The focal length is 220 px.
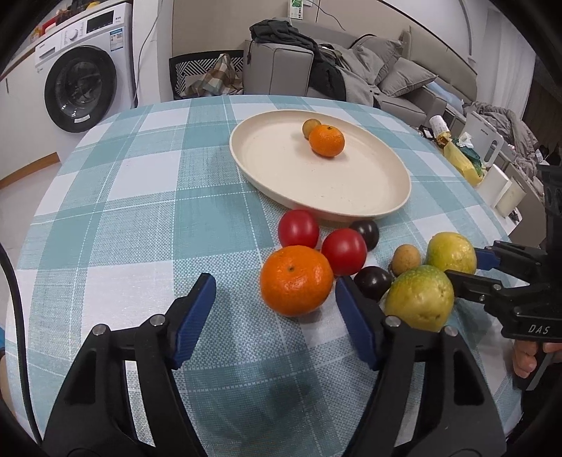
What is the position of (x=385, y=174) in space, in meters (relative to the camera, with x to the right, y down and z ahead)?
(0.133, -0.056, 0.232)

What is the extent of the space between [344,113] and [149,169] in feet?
1.174

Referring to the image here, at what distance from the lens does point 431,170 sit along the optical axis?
0.283 meters

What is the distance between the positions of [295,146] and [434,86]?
6.137 feet

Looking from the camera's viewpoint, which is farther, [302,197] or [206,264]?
[302,197]

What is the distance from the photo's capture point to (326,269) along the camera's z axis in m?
0.110

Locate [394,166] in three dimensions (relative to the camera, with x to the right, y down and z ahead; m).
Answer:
(0.144, -0.065, 0.225)

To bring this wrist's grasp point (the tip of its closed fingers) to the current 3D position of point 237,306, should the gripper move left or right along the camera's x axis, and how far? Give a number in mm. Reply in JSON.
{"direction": "left", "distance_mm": 23}

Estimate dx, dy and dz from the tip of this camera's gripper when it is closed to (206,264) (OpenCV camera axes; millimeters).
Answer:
(-46, -6, 8)

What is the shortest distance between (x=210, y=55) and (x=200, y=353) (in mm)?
1530

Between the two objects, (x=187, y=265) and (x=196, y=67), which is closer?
(x=187, y=265)

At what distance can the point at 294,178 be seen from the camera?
20.6 centimetres

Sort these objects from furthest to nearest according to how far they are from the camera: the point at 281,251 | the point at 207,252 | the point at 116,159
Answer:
the point at 116,159 > the point at 207,252 > the point at 281,251

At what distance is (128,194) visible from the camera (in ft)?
0.564

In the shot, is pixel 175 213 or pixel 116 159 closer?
pixel 175 213

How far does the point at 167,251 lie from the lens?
14.1cm

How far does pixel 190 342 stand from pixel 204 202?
124 mm

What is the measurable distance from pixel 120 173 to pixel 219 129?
0.465 ft

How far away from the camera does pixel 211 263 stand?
5.50 inches

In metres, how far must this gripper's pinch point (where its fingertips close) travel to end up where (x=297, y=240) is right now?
0.027

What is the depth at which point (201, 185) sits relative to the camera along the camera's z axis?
0.619 ft

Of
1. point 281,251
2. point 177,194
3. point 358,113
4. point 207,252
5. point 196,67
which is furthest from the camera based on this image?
point 196,67

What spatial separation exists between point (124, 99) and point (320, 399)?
118.4 centimetres

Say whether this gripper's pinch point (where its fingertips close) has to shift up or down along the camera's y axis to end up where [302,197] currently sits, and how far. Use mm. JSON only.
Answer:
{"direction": "up", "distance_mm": 56}

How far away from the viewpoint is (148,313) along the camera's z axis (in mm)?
109

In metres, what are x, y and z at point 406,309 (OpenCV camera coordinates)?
(0.075, 0.051, 0.100)

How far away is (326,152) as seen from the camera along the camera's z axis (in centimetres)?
22.4
